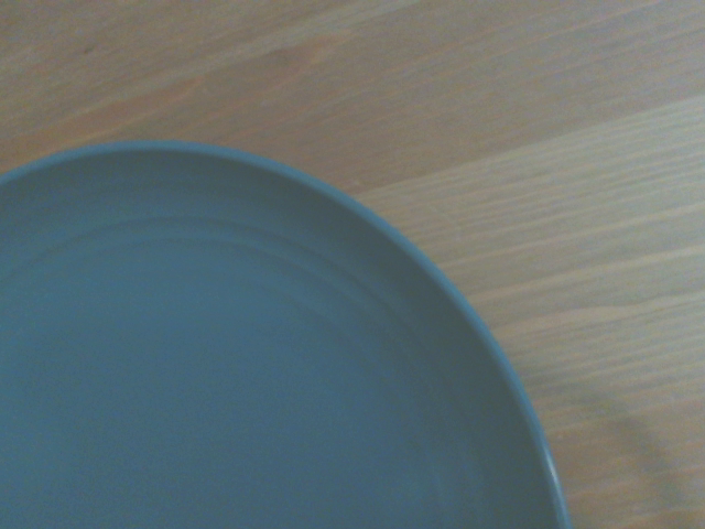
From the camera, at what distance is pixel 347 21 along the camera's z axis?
7.43 inches

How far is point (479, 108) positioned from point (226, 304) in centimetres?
8.4

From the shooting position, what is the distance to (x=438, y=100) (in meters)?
0.178

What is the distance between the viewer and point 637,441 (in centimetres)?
15.0

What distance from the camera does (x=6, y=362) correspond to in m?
0.187

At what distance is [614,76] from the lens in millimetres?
168

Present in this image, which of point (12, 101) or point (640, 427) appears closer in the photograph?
point (640, 427)

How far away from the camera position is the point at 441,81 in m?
0.179

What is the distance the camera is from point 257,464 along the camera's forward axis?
169 mm

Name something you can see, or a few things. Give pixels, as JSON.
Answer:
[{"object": "plate", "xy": [220, 364]}]

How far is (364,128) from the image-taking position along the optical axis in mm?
181

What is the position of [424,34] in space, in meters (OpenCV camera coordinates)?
(0.020, -0.063, 0.183)

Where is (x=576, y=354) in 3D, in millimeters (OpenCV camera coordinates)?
(52, 21, 157)

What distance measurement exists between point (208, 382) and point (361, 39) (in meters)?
0.103

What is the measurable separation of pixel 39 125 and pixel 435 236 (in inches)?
5.02

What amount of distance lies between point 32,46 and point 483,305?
16.1 centimetres
